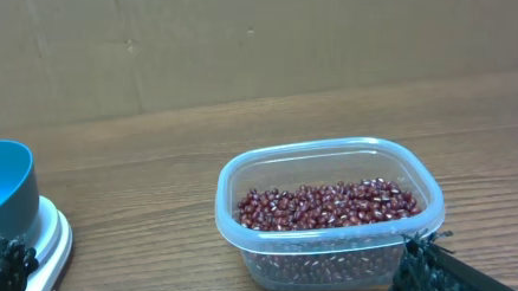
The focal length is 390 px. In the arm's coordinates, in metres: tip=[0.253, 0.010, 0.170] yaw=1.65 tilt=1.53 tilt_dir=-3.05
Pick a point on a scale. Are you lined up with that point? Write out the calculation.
Scale: at (52, 238)
Going straight down, the gripper lands: below the picture
Offset right in the picture ≈ -0.172 m
Offset up in the picture ≈ 0.187 m
Picture right, in the arm's axes = (cos(yaw), sin(yaw)) = (cos(1.65), sin(1.65)) = (-0.079, 0.997)
Picture up, in the arm's axes = (-sin(yaw), cos(yaw)) = (-0.997, -0.079)
Move = offset right · picture right + offset up · picture up = -0.172 · (-0.079, 0.997) + 0.187 · (-0.997, -0.079) = (-0.173, -0.186) m
Goal = tip + move = (0.253, 0.010) + (-0.173, -0.186) = (0.080, -0.176) m
Length of the move = √((-0.173)² + (-0.186)²) = 0.254 m
Lined up (within 0.02 m)? 0.254 ≥ 0.02, so no
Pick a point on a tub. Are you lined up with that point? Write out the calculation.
Tub: at (330, 260)
Going straight down, the gripper lands: below the picture
Offset right in the picture ≈ 0.058 m
Offset up in the picture ≈ 0.120 m
Picture right, in the arm's axes = (cos(yaw), sin(yaw)) = (cos(1.65), sin(1.65)) = (-0.079, 0.997)
Picture up, in the arm's axes = (-sin(yaw), cos(yaw)) = (-0.997, -0.079)
Move = offset right · picture right + offset up · picture up = 0.058 · (-0.079, 0.997) + 0.120 · (-0.997, -0.079) = (-0.124, 0.048) m
Goal = tip + move = (0.253, 0.010) + (-0.124, 0.048) = (0.129, 0.058) m
Length of the move = √((-0.124)² + 0.048²) = 0.133 m
Lined up (within 0.02 m)? 0.133 ≥ 0.02, so no
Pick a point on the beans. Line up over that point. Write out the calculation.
Beans: at (330, 206)
Going straight down, the gripper lands: below the picture
Offset right in the picture ≈ 0.071 m
Offset up in the picture ≈ 0.170 m
Picture right, in the arm's axes = (cos(yaw), sin(yaw)) = (cos(1.65), sin(1.65)) = (-0.079, 0.997)
Picture up, in the arm's axes = (-sin(yaw), cos(yaw)) = (-0.997, -0.079)
Move = offset right · picture right + offset up · picture up = 0.071 · (-0.079, 0.997) + 0.170 · (-0.997, -0.079) = (-0.175, 0.057) m
Goal = tip + move = (0.253, 0.010) + (-0.175, 0.057) = (0.078, 0.067) m
Length of the move = √((-0.175)² + 0.057²) = 0.184 m
Lined up before the move (within 0.02 m)? 0.184 ≥ 0.02, so no
